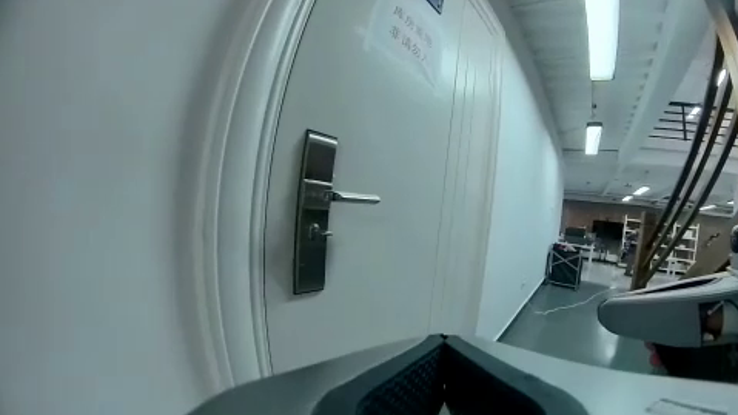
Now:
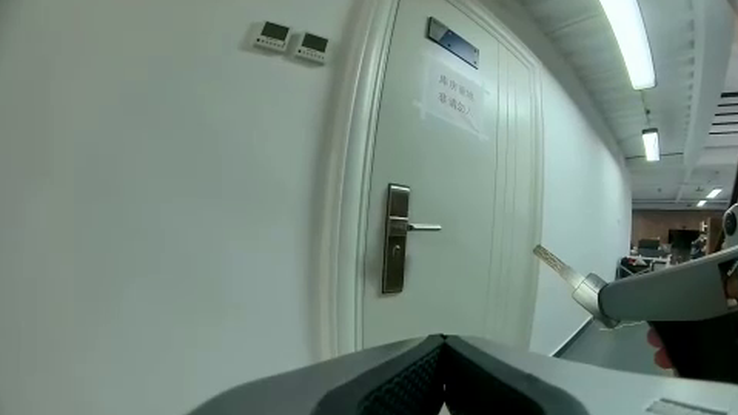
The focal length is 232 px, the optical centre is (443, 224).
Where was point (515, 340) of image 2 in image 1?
[460, 333]
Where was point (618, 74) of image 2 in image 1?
[575, 63]
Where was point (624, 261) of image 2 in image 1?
[555, 247]
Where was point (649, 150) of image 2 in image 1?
[589, 143]
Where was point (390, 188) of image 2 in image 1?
[308, 138]
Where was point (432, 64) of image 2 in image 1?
out of view
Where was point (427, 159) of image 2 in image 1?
[366, 105]
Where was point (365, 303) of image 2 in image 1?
[269, 310]
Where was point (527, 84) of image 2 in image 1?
[489, 49]
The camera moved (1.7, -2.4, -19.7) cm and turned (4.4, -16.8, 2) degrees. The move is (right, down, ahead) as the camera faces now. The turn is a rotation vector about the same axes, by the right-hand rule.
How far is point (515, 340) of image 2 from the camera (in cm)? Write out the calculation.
Match in image 1: (460, 333)
Lens distortion: too large to triangulate
Estimated depth ≈ 117.3 cm
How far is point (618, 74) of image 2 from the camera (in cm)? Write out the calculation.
Match in image 1: (575, 63)
Lens distortion: too large to triangulate
Estimated depth ≈ 165.6 cm
